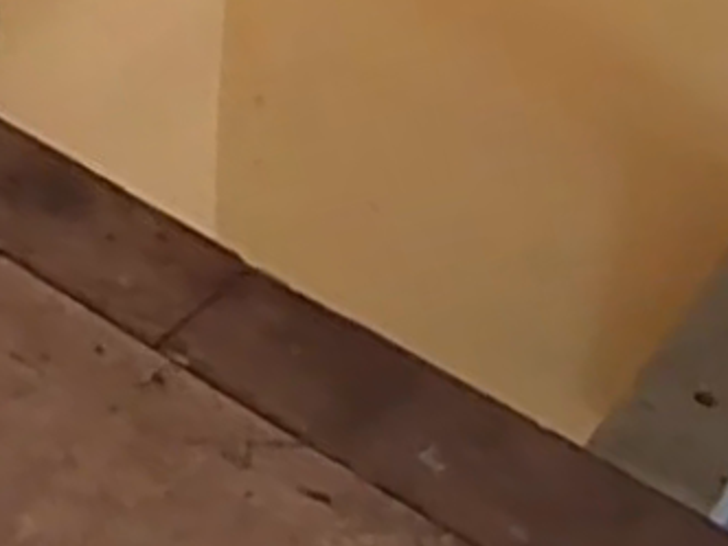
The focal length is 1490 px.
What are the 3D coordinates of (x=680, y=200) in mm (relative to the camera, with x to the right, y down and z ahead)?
(176, -40, 843)

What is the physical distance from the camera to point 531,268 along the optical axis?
0.908 meters

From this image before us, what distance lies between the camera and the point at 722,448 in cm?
65.7

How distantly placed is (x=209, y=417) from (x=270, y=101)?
39.6cm

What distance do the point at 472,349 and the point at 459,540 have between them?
36.2cm

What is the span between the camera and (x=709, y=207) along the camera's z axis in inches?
32.95

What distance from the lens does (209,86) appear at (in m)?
1.001

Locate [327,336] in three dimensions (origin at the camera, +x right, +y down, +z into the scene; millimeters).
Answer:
(-16, 28, 668)

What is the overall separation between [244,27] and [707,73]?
309 mm

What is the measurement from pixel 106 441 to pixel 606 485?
20.4cm

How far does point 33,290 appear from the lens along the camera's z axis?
666 mm

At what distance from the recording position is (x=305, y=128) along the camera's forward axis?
96.9cm

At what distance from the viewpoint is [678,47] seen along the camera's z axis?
0.805 m

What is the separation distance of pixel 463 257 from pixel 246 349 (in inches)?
11.90

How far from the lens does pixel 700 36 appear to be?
796 mm

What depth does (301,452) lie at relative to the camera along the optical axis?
0.616 metres

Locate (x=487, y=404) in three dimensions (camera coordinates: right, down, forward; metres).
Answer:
(0.053, 0.056, 0.642)
